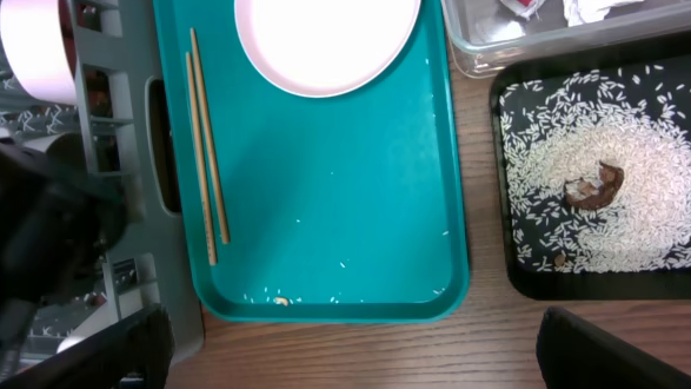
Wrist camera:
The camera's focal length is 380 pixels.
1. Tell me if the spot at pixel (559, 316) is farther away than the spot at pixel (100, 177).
no
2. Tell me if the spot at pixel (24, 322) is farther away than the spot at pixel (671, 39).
no
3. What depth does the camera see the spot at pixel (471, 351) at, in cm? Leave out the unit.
35.9
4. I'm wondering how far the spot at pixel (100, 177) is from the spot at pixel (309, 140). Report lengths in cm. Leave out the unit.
19.7
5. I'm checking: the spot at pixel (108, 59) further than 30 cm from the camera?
yes
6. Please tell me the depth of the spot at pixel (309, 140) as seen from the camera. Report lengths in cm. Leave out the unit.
38.7
